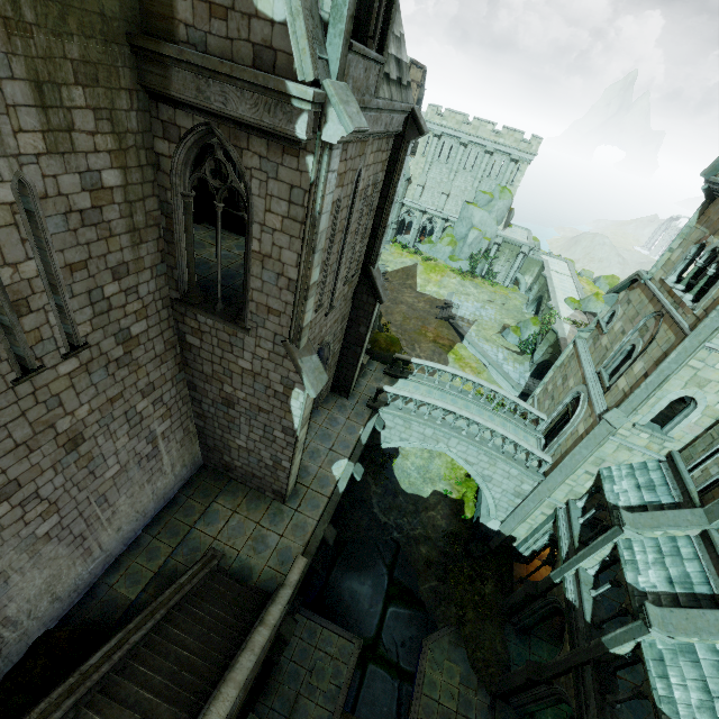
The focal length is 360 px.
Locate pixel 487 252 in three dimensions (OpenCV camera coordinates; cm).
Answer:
(1722, -1449, 4856)

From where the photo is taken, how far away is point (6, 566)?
7.88 metres

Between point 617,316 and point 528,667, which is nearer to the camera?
point 528,667

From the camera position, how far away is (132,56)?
660 centimetres

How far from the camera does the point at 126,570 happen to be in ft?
36.0

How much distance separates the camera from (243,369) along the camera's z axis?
10523 mm

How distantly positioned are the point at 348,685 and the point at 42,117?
20.3 meters

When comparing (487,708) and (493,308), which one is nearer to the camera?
(487,708)

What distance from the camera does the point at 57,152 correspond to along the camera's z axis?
20.0ft

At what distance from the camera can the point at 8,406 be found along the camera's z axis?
6953 millimetres

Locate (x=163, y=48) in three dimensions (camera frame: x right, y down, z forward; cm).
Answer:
(-341, -541, 626)

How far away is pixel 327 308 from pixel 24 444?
27.8ft

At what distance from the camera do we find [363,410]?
18.5 m

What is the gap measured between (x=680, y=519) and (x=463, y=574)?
433 inches

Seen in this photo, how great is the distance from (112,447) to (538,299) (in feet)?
145

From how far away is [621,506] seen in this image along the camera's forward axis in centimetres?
1393

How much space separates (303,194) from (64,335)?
19.0 feet

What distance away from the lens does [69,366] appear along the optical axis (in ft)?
25.8

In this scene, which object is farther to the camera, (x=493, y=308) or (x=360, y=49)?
(x=493, y=308)

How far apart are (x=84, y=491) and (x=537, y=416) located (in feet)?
64.5

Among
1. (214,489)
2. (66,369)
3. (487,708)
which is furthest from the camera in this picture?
(487,708)

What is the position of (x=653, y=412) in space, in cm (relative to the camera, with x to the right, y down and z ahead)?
(1117, 203, 1366)

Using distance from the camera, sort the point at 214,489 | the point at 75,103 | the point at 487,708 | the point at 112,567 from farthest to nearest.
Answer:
the point at 487,708
the point at 214,489
the point at 112,567
the point at 75,103
